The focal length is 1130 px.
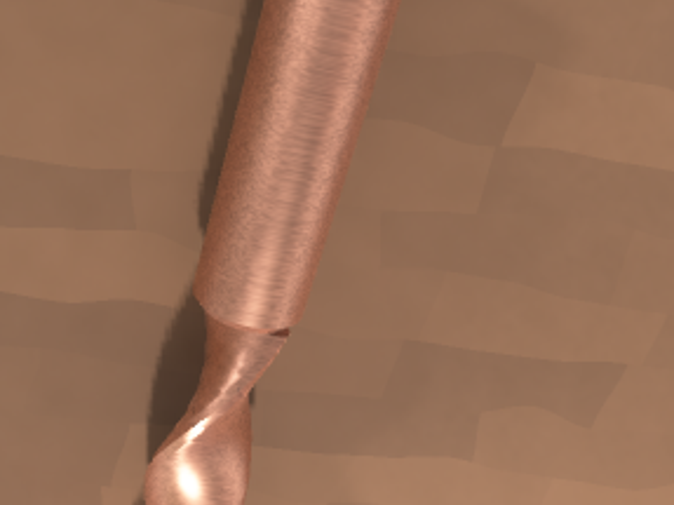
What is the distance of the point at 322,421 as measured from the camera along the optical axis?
14.2cm

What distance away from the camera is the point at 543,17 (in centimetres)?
12.4

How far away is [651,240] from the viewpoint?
0.138m

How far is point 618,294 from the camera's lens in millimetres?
140

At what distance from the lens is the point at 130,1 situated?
11.6 centimetres

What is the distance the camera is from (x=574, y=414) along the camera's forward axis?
147 mm
